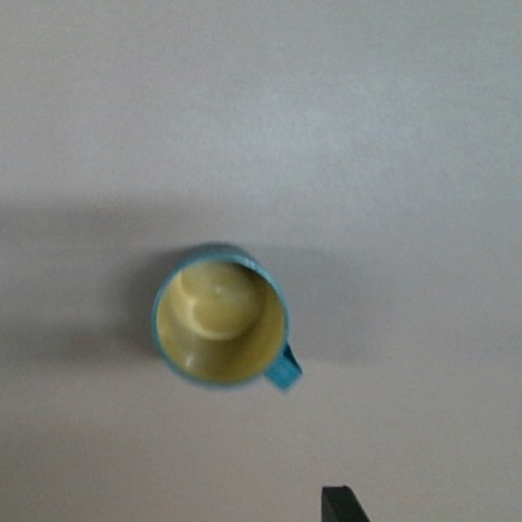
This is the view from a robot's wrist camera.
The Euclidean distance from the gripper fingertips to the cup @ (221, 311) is 27.5 cm.
